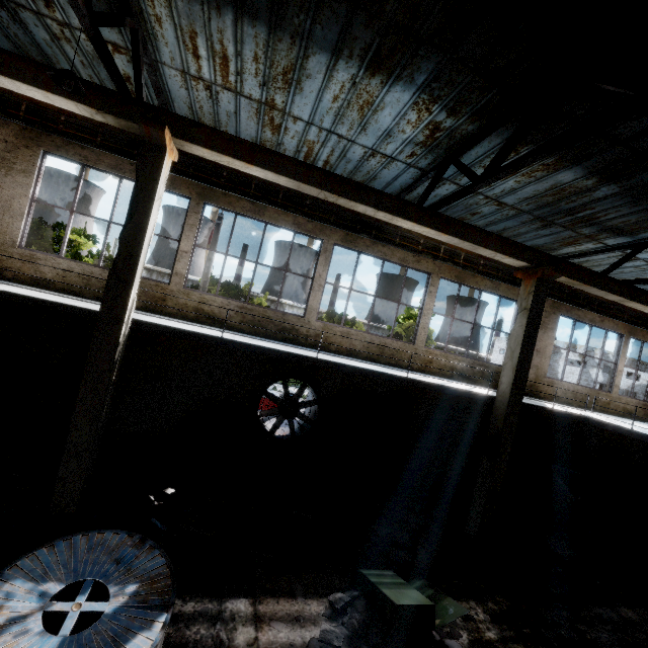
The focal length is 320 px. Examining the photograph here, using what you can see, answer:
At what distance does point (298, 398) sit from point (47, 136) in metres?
9.91

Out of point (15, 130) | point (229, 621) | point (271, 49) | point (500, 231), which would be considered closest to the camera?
point (229, 621)

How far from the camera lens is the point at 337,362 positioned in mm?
8141

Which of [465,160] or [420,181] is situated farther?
[420,181]

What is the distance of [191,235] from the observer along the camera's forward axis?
946cm

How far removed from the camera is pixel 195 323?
9.59 metres

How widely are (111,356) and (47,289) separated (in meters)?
4.22

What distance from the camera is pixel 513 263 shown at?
906 centimetres

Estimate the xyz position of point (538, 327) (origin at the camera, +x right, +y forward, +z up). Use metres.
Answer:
(5.93, 8.98, -0.10)

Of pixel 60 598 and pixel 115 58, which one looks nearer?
pixel 60 598

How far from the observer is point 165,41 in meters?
6.39

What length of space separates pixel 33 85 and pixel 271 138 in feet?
16.1

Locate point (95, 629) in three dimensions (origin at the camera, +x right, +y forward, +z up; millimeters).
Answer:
(-2504, 3553, -3347)

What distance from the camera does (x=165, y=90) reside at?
311 inches

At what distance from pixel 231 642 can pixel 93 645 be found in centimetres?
214

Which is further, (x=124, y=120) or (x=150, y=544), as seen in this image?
(x=124, y=120)

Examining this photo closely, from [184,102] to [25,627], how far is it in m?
10.0

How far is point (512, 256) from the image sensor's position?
341 inches

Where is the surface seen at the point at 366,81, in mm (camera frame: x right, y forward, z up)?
(809, 6234, 4666)

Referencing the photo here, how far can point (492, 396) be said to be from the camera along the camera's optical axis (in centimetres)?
938

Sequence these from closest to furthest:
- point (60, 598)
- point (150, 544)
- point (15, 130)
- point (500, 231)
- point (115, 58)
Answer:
1. point (60, 598)
2. point (150, 544)
3. point (115, 58)
4. point (15, 130)
5. point (500, 231)

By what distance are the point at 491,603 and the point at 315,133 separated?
1142 cm

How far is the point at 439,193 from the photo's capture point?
383 inches
